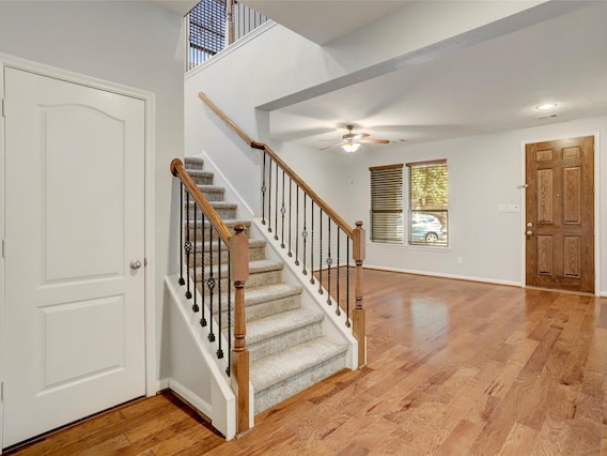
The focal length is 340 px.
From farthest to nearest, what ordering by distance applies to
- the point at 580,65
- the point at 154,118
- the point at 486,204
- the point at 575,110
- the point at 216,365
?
the point at 486,204 → the point at 575,110 → the point at 580,65 → the point at 154,118 → the point at 216,365

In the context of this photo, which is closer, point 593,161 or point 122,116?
point 122,116

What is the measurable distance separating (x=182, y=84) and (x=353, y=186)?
548 cm

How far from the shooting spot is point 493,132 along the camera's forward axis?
18.2 feet

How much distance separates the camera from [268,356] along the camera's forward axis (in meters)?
2.41

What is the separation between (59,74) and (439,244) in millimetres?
6002

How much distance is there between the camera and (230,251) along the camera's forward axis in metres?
1.91

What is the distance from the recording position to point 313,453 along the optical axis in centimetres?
173

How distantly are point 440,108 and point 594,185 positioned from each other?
2.54 metres

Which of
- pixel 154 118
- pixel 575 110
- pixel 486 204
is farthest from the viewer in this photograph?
pixel 486 204

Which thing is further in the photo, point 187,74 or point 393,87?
point 187,74

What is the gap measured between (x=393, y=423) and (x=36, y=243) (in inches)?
88.4

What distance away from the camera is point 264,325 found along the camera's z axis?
2504mm

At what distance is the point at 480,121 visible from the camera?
4921 millimetres

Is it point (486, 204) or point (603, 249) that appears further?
point (486, 204)

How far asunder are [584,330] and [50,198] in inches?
183

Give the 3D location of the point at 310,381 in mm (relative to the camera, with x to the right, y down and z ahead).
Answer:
(53, 1082, 2396)

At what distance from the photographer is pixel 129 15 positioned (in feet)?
7.38

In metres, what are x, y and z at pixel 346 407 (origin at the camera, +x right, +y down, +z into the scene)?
(0.28, 1.13, 2.13)

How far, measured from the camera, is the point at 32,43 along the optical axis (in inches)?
75.2

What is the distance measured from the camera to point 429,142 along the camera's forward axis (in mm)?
6363

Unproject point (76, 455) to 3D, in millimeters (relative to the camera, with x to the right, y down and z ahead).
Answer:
(-1141, 1145, 1767)

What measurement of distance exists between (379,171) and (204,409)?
5988 millimetres
